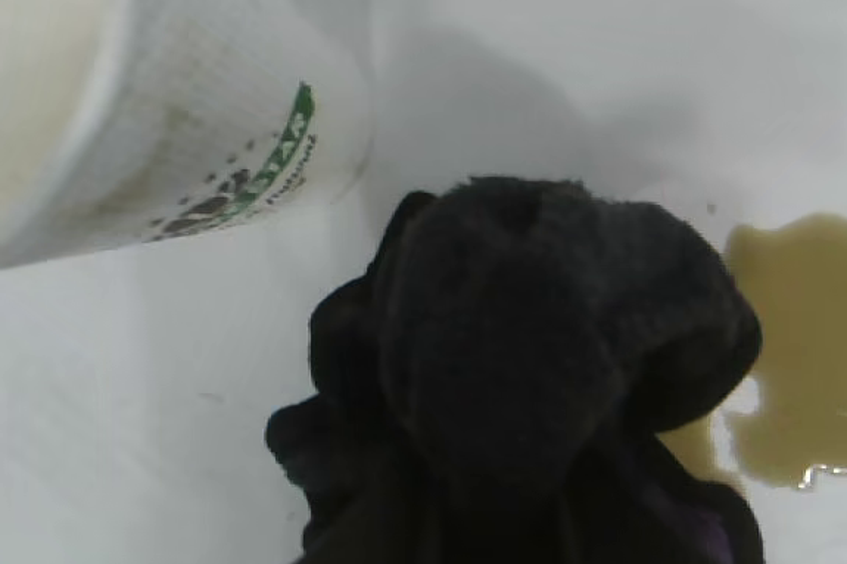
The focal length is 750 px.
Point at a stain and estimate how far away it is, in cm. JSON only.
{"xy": [827, 286], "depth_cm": 18.1}
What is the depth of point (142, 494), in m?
0.224
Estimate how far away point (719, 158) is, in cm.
18.7
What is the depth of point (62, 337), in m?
0.230
